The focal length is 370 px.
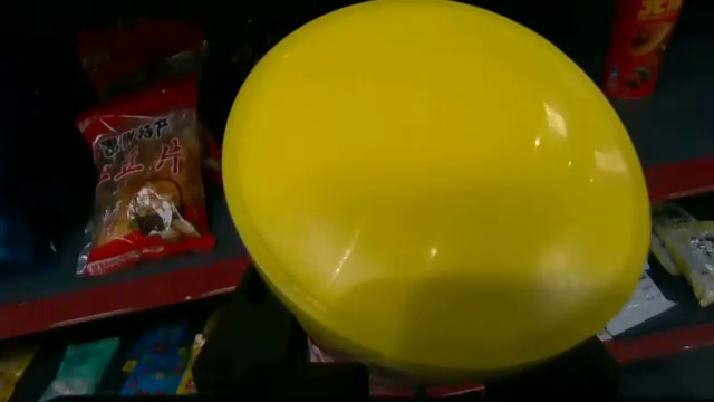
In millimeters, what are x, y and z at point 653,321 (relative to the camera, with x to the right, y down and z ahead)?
(548, 209, 669)

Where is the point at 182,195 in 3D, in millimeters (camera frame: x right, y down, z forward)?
(-226, -16, 461)

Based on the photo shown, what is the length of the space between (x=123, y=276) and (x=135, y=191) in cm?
10.8

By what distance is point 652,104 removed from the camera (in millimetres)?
484

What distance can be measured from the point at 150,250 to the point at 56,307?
13.9 cm

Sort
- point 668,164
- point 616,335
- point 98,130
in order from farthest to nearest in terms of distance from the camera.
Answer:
point 616,335 > point 98,130 > point 668,164

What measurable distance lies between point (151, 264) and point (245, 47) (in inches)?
13.50

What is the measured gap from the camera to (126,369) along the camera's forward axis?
83.8cm

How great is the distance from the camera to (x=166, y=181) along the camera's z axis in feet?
1.514

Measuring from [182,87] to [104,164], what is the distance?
0.154 m

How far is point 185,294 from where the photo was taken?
43.0cm

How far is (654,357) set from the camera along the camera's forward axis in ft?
2.168

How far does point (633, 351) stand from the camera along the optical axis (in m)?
0.658

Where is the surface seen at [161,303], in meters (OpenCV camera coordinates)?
(-0.238, 0.114, 0.433)

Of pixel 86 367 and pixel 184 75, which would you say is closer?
pixel 184 75

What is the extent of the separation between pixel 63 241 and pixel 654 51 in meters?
0.883

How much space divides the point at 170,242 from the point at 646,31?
0.663 meters

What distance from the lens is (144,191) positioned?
46.0 centimetres

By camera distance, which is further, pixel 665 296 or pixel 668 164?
pixel 665 296

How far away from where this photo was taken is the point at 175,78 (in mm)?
539

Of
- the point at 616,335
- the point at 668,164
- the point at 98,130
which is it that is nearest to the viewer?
the point at 668,164

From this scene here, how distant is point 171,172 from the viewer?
1.535 feet

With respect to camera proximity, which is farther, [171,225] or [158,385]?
[158,385]
